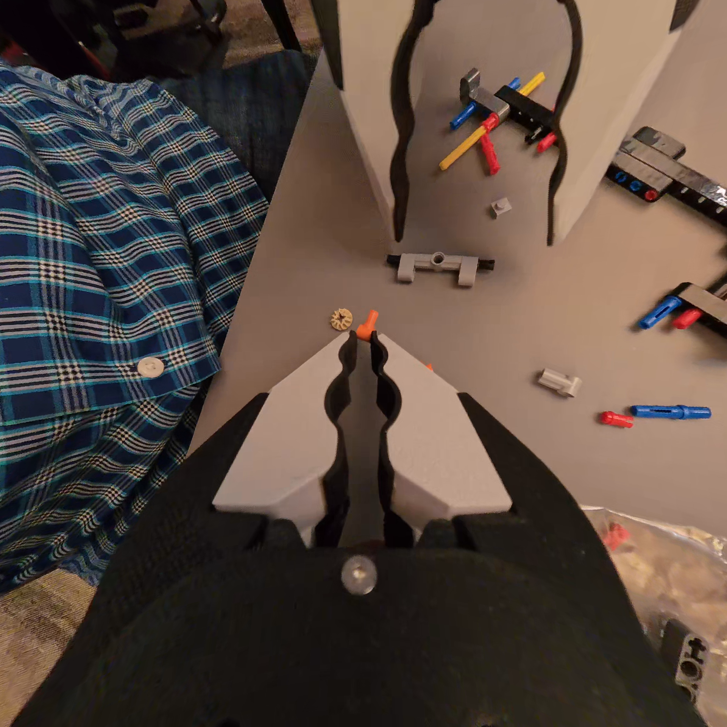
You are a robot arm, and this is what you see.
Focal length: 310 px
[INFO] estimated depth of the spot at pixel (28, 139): 14 cm
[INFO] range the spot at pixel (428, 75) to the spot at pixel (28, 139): 22 cm
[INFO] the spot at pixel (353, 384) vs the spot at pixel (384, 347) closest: The spot at pixel (384, 347)
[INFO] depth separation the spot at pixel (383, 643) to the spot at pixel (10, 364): 6 cm
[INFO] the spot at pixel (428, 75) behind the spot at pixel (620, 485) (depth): 7 cm
